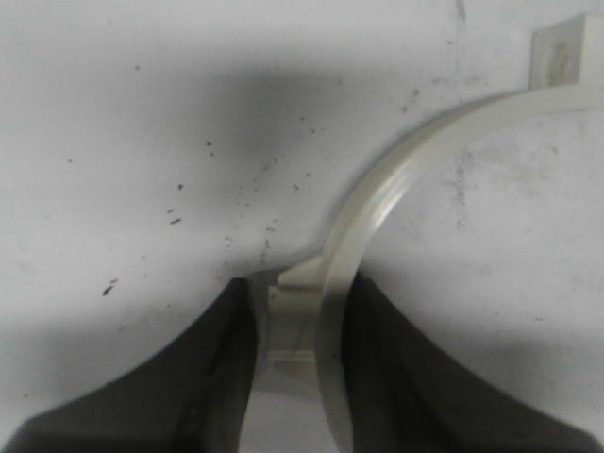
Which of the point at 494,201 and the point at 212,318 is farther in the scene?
the point at 494,201

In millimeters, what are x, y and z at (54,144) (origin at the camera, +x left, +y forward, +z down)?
(63, 118, -15)

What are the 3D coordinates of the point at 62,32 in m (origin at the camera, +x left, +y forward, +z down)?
(0.059, 0.115, -0.043)

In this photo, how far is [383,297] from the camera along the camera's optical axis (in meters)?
0.11

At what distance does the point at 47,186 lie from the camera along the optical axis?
0.12m

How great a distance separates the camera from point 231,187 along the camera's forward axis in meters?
0.12

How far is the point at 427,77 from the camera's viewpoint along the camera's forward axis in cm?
12.1

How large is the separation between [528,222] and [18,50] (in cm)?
13.9

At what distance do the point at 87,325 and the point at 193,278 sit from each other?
0.03 m

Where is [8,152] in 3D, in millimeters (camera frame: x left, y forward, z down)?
(74, 117, -13)

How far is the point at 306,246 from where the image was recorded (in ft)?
0.41

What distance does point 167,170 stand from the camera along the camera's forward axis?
0.395 ft

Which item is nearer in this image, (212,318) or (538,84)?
(212,318)

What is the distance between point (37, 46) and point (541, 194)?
13.6 centimetres

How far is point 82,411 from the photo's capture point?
6.3 cm

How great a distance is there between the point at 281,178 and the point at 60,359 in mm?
76

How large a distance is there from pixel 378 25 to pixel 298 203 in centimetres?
5.0

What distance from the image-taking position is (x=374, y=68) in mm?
120

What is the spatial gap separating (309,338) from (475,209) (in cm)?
5.6

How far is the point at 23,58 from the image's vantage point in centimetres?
11.5
